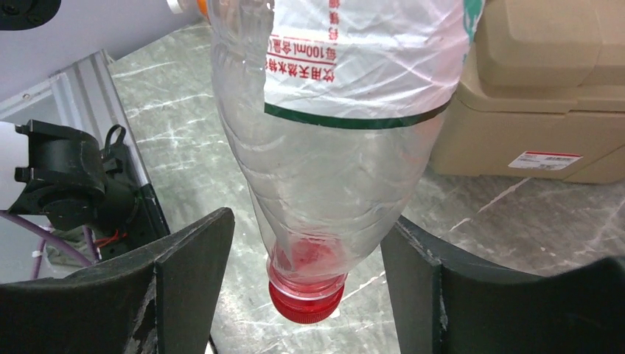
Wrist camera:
the depth at the bottle at (334, 82) (centimetres)? Write numbers in words. six centimetres
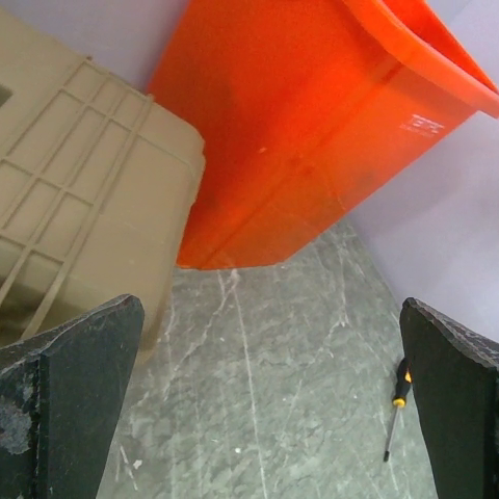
the depth at the orange bin at (320, 87) (centimetres)? Write numbers in words. thirty-nine centimetres
